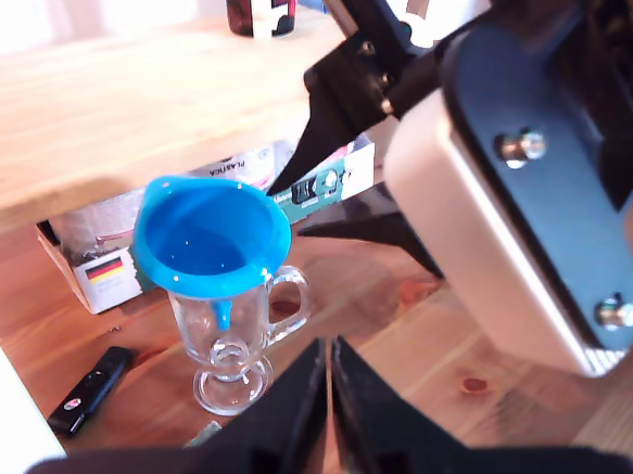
* **direct distance the funnel at pixel (212, 238)–the surface at (12, 25):** 0.480 metres
* **depth of the funnel at pixel (212, 238):** 0.294 metres
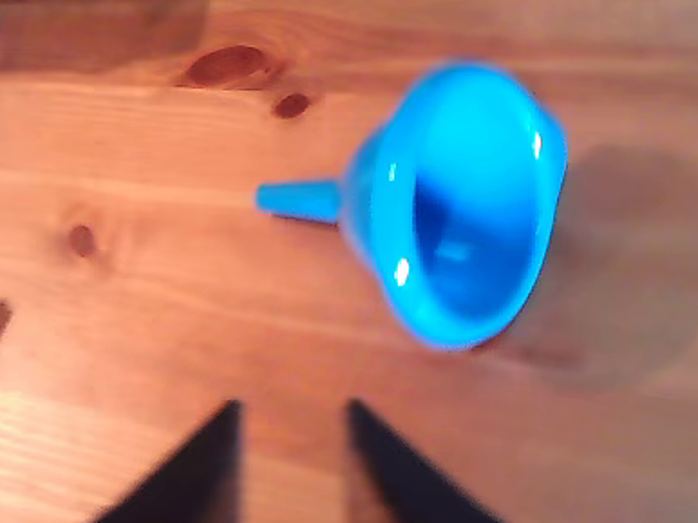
* **direct distance the surface at (463, 26)–the surface at (577, 266):** 0.110 metres
* **depth of the surface at (387, 399):** 0.277 metres
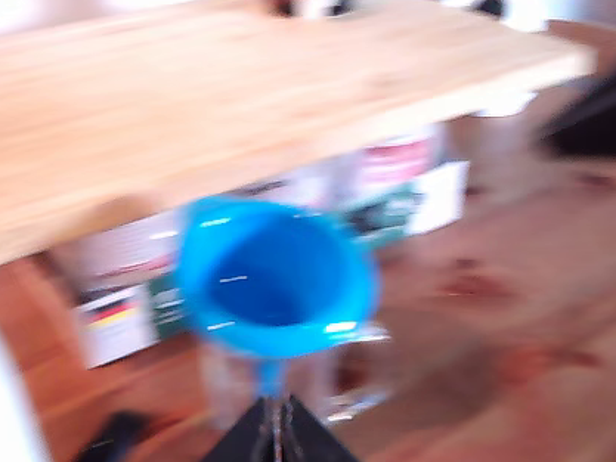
* **direct distance the funnel at pixel (276, 279)–the surface at (90, 223):** 0.096 metres
* **depth of the funnel at pixel (276, 279):** 0.300 metres
